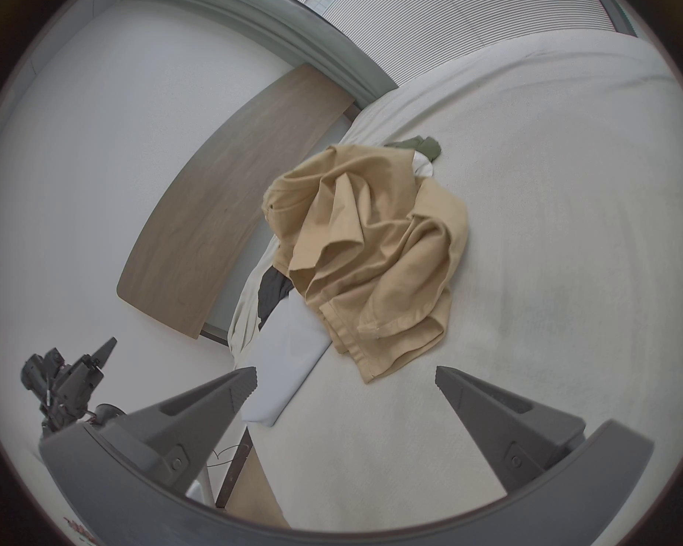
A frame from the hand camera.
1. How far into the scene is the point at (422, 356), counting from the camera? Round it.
15 centimeters
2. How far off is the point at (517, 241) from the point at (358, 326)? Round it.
17 centimeters
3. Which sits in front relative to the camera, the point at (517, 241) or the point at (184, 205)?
The point at (517, 241)
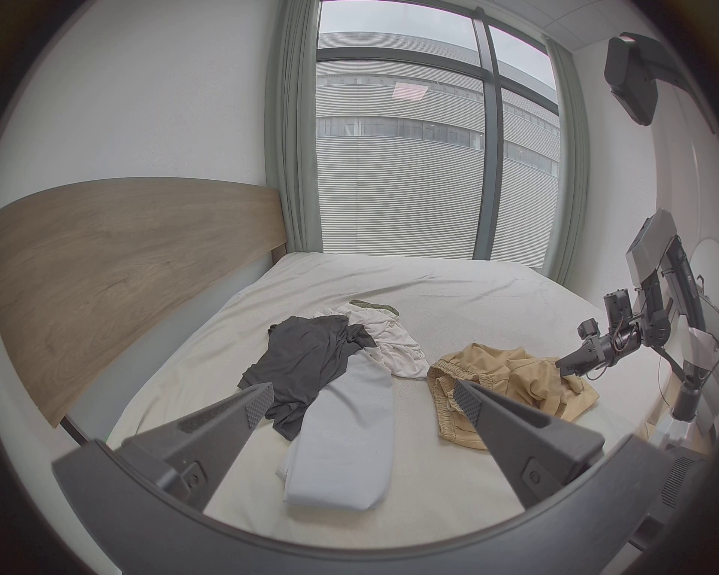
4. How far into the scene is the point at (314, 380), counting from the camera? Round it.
36 centimeters
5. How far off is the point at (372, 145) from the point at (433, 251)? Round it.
97 centimeters
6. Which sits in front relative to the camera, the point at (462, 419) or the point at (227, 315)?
The point at (462, 419)
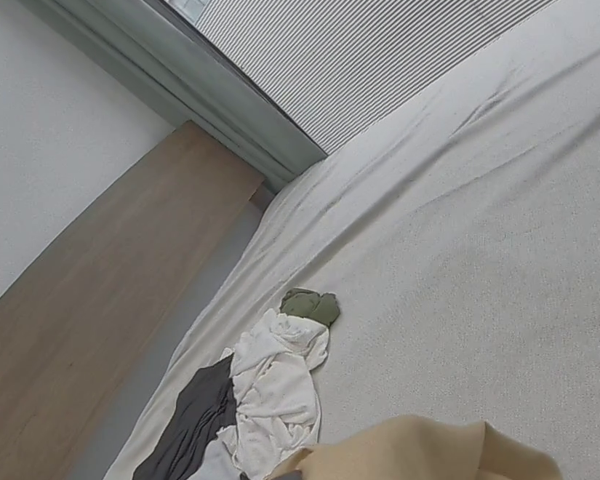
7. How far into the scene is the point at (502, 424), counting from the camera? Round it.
23 centimeters
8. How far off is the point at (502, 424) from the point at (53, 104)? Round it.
153 centimeters
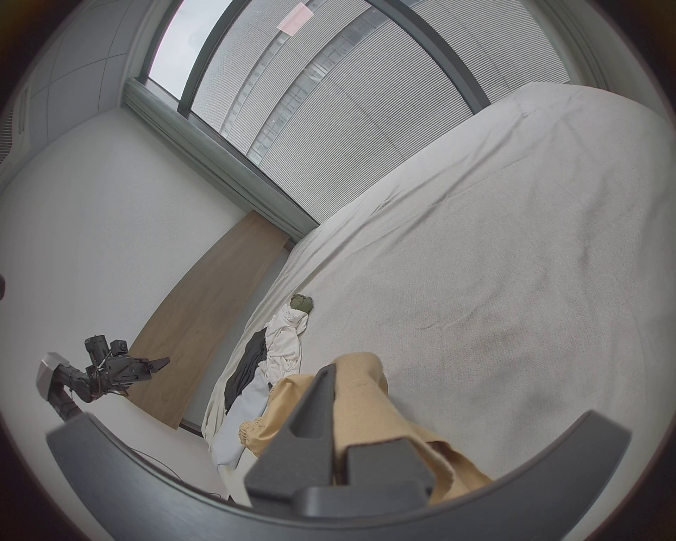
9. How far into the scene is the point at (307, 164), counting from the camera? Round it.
118 centimeters
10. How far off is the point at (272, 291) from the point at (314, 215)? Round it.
74 centimeters
